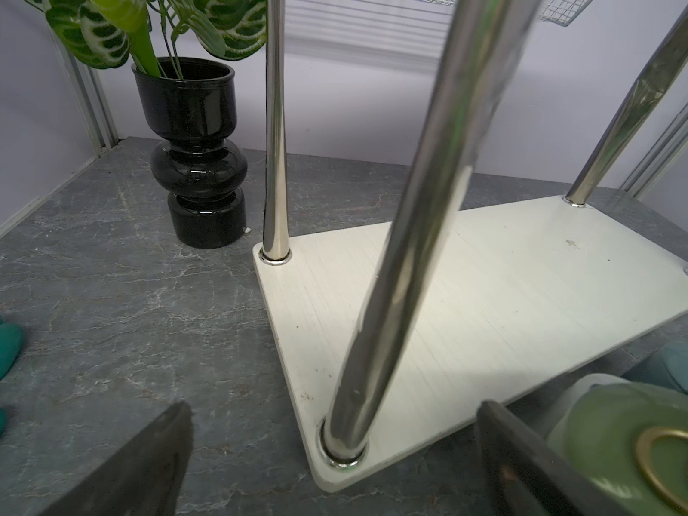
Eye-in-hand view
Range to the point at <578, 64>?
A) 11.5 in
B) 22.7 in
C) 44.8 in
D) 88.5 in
B)
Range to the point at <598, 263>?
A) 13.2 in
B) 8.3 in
A)
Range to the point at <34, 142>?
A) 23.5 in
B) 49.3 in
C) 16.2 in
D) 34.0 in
C)
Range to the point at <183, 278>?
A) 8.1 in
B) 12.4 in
B)
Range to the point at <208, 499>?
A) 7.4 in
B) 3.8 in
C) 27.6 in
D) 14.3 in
A)
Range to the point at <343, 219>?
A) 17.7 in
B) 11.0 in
A)
